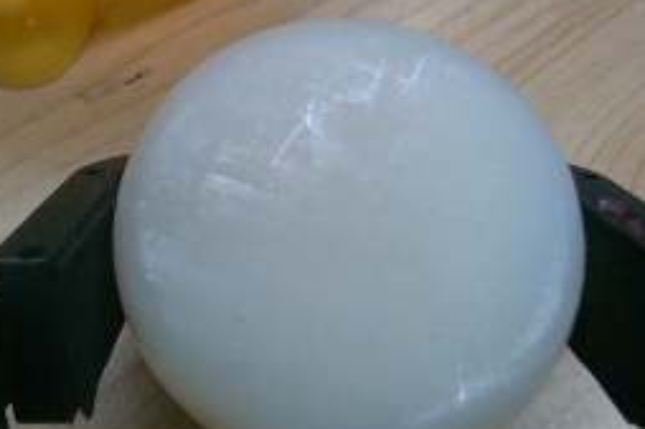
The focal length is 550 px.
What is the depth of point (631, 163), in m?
0.135
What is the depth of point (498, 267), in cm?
6.4
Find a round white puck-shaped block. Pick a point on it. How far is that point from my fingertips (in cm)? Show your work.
Where the fingertips would meet: pixel (327, 191), depth ≈ 11.2 cm
Round white puck-shaped block: pixel (349, 229), depth ≈ 6.5 cm
Ahead = object depth − fingertip depth = 6.5 − 11.2 = -4.7 cm
Right of the fingertips ≈ -0.2 cm
Down from the fingertips ≈ 0.2 cm
Distance = √(ahead² + right² + down²) = √((-4.7)² + (-0.2)² + 0.2²) = 4.7 cm
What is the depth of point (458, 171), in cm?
6.7
